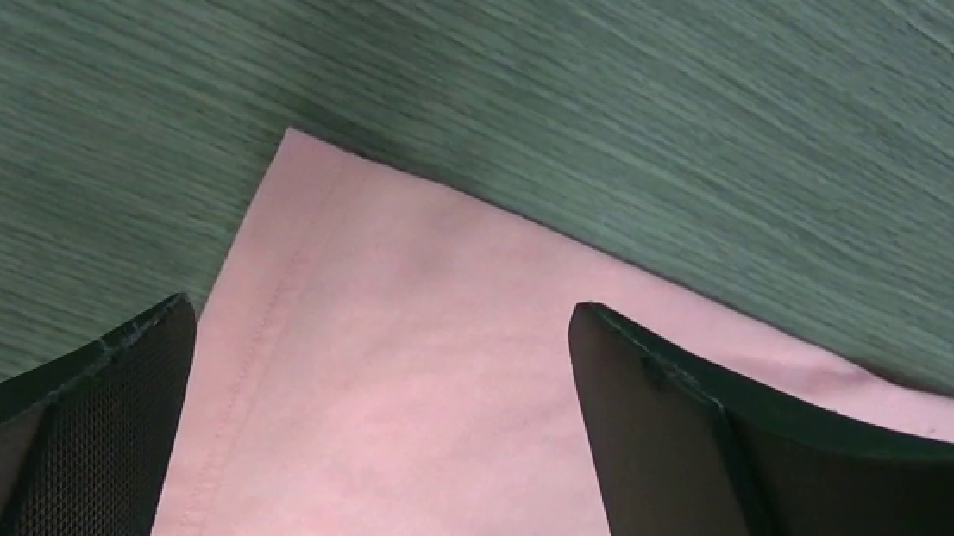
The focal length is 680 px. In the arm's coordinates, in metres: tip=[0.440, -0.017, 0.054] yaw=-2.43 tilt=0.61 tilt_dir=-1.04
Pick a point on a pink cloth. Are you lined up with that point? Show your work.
Pink cloth: at (380, 474)
Going straight down, the gripper lands at: (372, 258)
Gap right in the image ≈ 0.002 m
Gap up in the image ≈ -0.071 m
Image right, in the arm's axes = (cos(yaw), sin(yaw)) = (cos(-2.43), sin(-2.43)) = (-0.757, -0.653)
Image up, in the arm's axes = (-sin(yaw), cos(yaw)) = (0.653, -0.757)
Move = gap right × image right + gap up × image up = 0.002 × (-0.757, -0.653) + (-0.071) × (0.653, -0.757) = (-0.048, 0.052) m
Target = tip + move = (0.440, -0.017) + (-0.048, 0.052) = (0.392, 0.035) m
Distance to move = √((-0.048)² + 0.052²) = 0.071 m
Lined up (within 0.02 m)? 0.071 ≥ 0.02, so no
